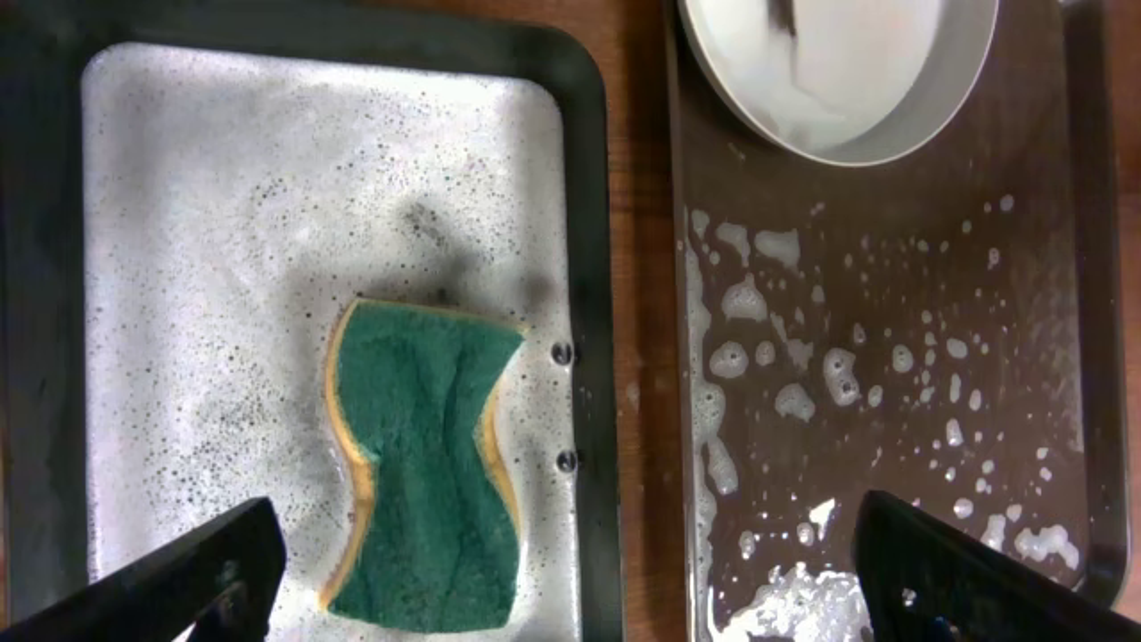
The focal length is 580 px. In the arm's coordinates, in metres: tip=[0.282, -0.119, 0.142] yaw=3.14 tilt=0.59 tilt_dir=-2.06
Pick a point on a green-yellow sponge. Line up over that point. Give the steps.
Green-yellow sponge: pixel (428, 464)
Where the gripper would land: (468, 430)
Gap right in the image ≈ -0.014 m
Gap up in the image ≈ -0.012 m
Image right, in the arm's axes = (cos(yaw), sin(yaw)) = (cos(3.14), sin(3.14)) = (-1.000, 0.002)
Image up, in the arm's axes = (-sin(yaw), cos(yaw)) = (-0.002, -1.000)
Move = gap right · image right + gap up · image up = -0.014 · (-1.000, 0.002) + (-0.012) · (-0.002, -1.000) = (0.014, 0.012) m
New position = tip + move = (0.282, -0.119) + (0.014, 0.012) = (0.296, -0.107) m
Distance to move = √(0.014² + 0.012²) = 0.018 m
Lined up already (within 0.02 m)? 0.018 < 0.02, so yes
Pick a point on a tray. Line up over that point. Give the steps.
Tray: pixel (894, 359)
Where the gripper would land: (468, 430)
Gap right in the image ≈ 0.232 m
Gap up in the image ≈ 0.027 m
Image right, in the arm's axes = (cos(yaw), sin(yaw)) = (cos(3.14), sin(3.14)) = (-1.000, 0.002)
Image up, in the arm's axes = (-sin(yaw), cos(yaw)) = (-0.002, -1.000)
Move = gap right · image right + gap up · image up = 0.232 · (-1.000, 0.002) + 0.027 · (-0.002, -1.000) = (-0.232, -0.027) m
New position = tip + move = (0.282, -0.119) + (-0.232, -0.027) = (0.050, -0.146) m
Distance to move = √((-0.232)² + (-0.027)²) = 0.234 m
Lined up already (within 0.02 m)? 0.234 ≥ 0.02, so no
